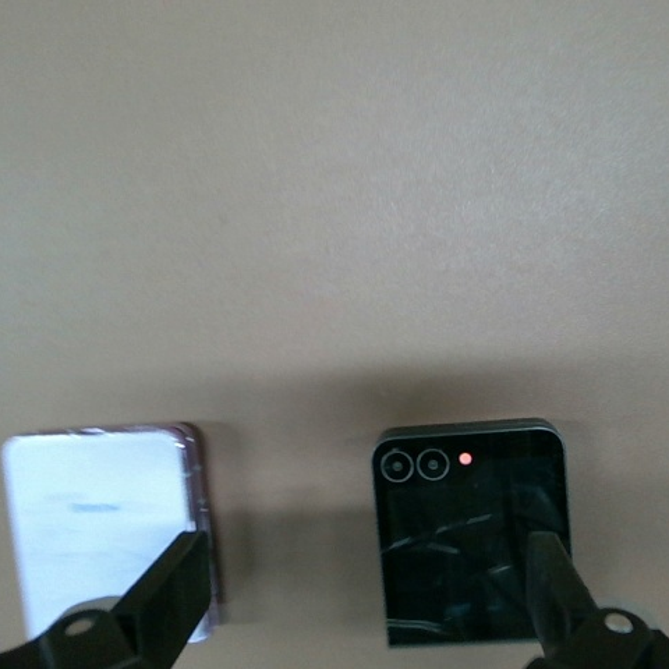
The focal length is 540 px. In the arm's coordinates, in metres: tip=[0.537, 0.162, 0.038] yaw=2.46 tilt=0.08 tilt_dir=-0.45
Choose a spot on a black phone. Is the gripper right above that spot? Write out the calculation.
Black phone: pixel (462, 488)
Where the gripper would land: (383, 496)
Offset right in the picture ≈ 0.029 m
Offset up in the picture ≈ 0.003 m
Picture right, in the arm's axes = (cos(yaw), sin(yaw)) = (cos(2.46), sin(2.46)) = (-0.777, 0.630)
Picture up, in the arm's axes = (-sin(yaw), cos(yaw)) = (-0.630, -0.777)
Move = offset right * picture right + offset up * picture up = 0.029 * (-0.777, 0.630) + 0.003 * (-0.630, -0.777) = (-0.024, 0.016) m
New position = tip + move = (0.537, 0.162) + (-0.024, 0.016) = (0.513, 0.178) m
Distance to move = sqrt((-0.024)^2 + 0.016^2) = 0.029 m
Lined up (within 0.02 m)? 0.029 >= 0.02, so no
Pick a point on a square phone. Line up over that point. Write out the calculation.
Square phone: pixel (102, 498)
Where the gripper would land: (383, 496)
Offset right in the picture ≈ -0.109 m
Offset up in the picture ≈ -0.001 m
Picture right, in the arm's axes = (cos(yaw), sin(yaw)) = (cos(2.46), sin(2.46)) = (-0.777, 0.630)
Picture up, in the arm's axes = (-sin(yaw), cos(yaw)) = (-0.630, -0.777)
Move = offset right * picture right + offset up * picture up = -0.109 * (-0.777, 0.630) + (-0.001) * (-0.630, -0.777) = (0.085, -0.068) m
New position = tip + move = (0.537, 0.162) + (0.085, -0.068) = (0.622, 0.094) m
Distance to move = sqrt(0.085^2 + (-0.068)^2) = 0.109 m
Lined up already (within 0.02 m)? 0.109 >= 0.02, so no
